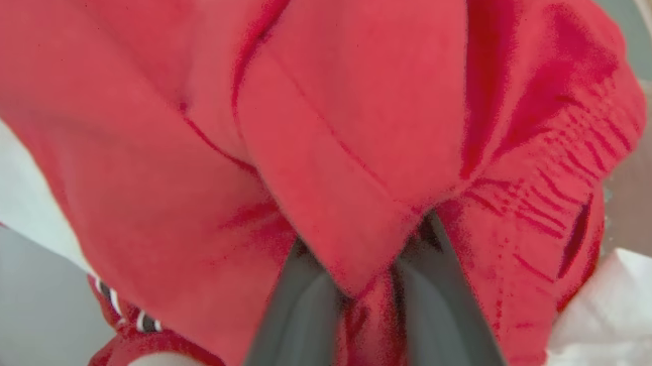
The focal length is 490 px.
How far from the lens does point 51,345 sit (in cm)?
23.5

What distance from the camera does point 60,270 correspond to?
24.1cm

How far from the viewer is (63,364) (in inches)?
9.30

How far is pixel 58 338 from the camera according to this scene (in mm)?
237

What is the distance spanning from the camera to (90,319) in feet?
0.791
